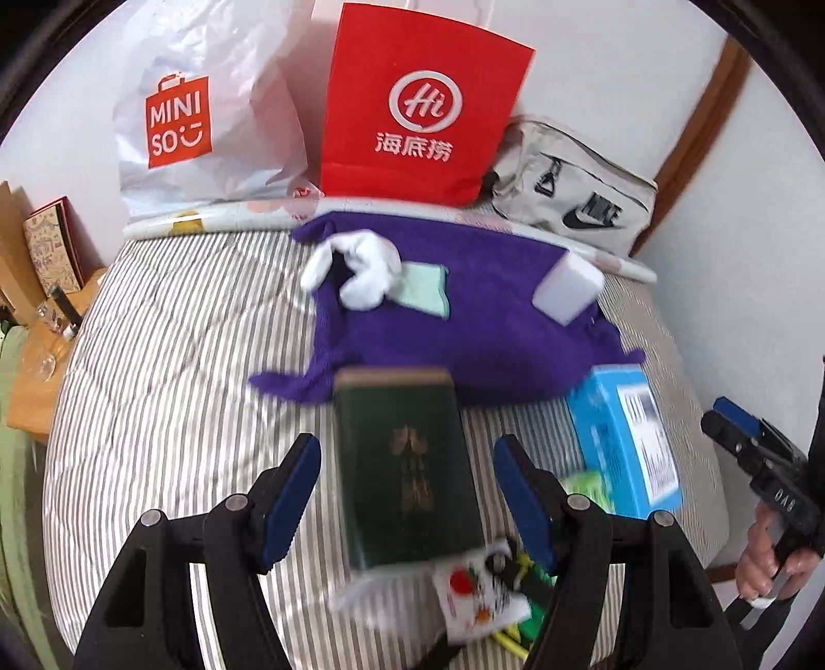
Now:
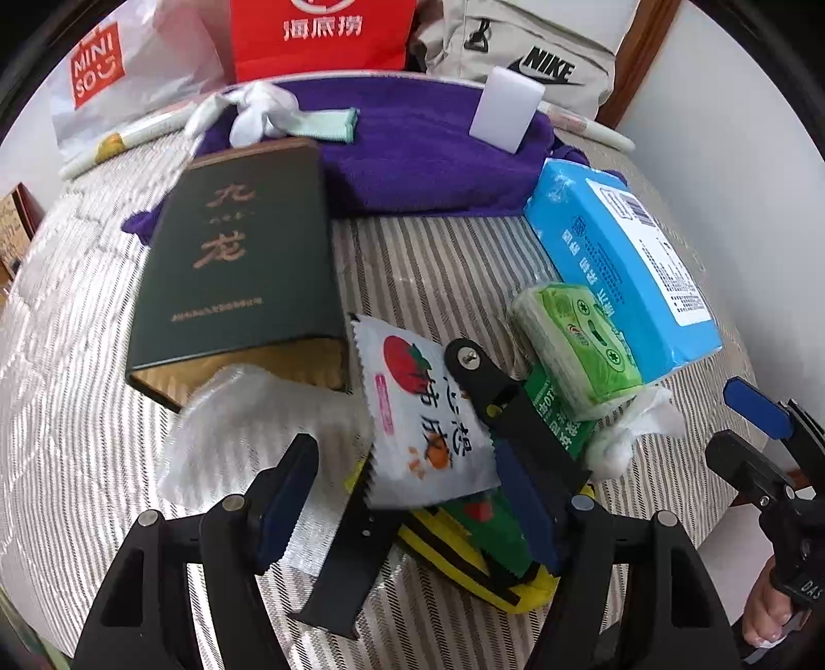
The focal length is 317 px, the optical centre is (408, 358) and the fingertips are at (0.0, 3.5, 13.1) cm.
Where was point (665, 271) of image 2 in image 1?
[652, 461]
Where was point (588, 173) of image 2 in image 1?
[619, 378]
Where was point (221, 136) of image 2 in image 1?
[333, 289]
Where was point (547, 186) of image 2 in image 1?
[589, 391]
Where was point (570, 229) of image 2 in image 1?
[597, 427]
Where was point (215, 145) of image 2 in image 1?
[329, 299]
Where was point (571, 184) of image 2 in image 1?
[606, 397]
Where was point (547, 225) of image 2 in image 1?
[581, 416]
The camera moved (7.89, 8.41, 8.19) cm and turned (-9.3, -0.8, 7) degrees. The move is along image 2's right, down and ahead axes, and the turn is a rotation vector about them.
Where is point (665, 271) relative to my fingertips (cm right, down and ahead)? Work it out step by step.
In image 1: (652, 461)
Lens distortion: too large to triangulate
Depth ~ 14.0 cm
Right of the camera ~ 15.7 cm
Down from the camera ~ -5.3 cm
From the fingertips = (right, down, depth) - fingertips = (15.7, -5.3, 14.0) - (0.0, 3.5, 13.1) = (15.7, -8.8, 0.9) cm
Is that point where the fingertips would close? no
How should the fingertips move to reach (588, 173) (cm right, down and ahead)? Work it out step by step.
In image 1: (619, 378)
Lens distortion: too large to triangulate
Depth ~ 16.8 cm
Right of the camera ~ 12.6 cm
Down from the camera ~ -12.9 cm
From the fingertips = (right, down, depth) - fingertips = (12.6, -12.9, 16.8) - (0.0, 3.5, 13.1) = (12.6, -16.4, 3.7) cm
Is that point where the fingertips would close? no
